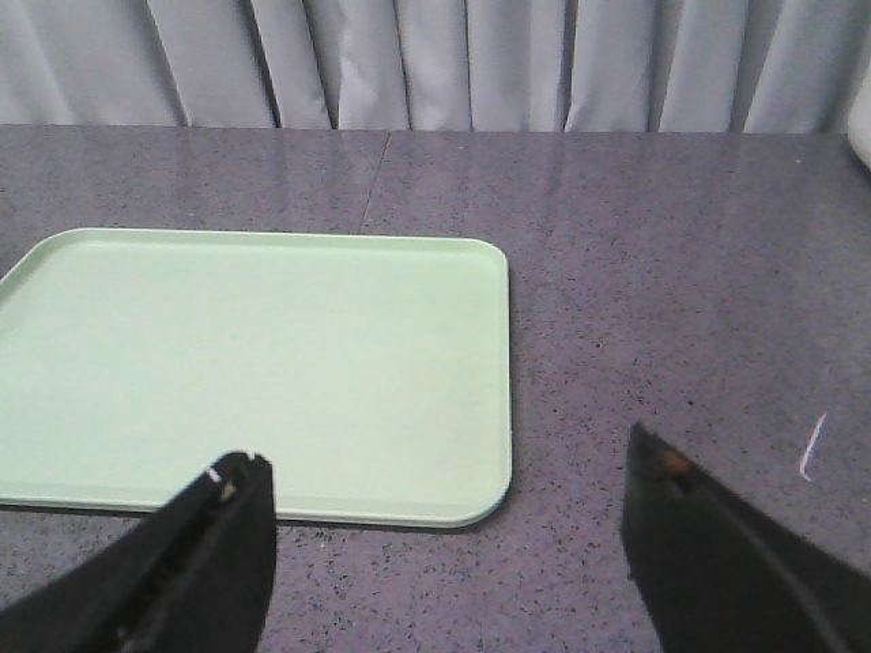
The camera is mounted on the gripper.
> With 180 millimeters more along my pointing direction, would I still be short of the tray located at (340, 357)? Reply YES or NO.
YES
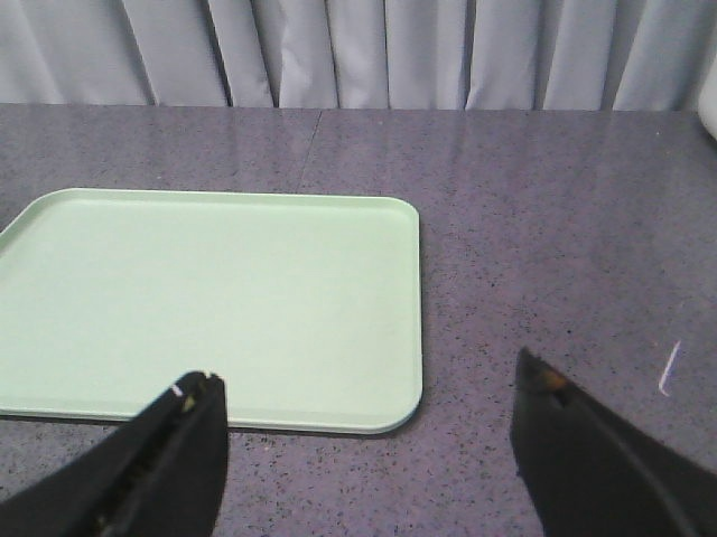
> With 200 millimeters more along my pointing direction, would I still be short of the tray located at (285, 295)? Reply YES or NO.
YES
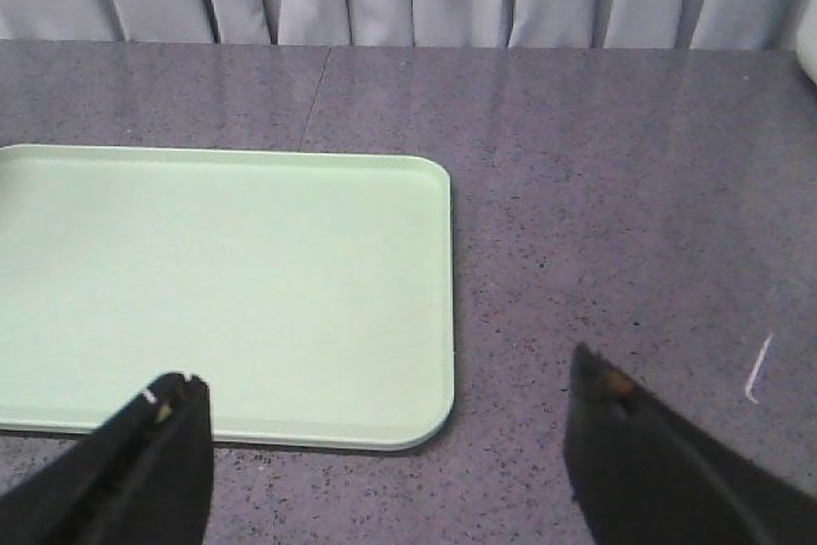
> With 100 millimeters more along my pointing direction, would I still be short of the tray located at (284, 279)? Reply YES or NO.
YES
